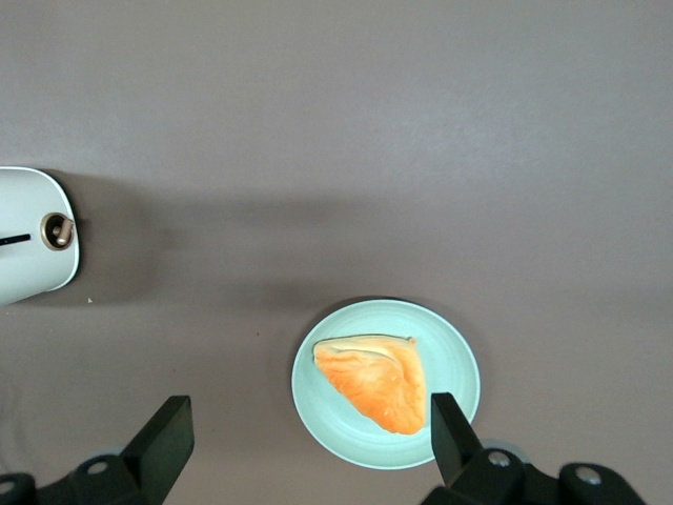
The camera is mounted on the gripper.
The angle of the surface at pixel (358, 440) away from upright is 75°.
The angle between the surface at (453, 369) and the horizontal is 9°.
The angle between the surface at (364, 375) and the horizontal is 20°.
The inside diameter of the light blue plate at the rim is 7.5in.
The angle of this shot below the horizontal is 78°.
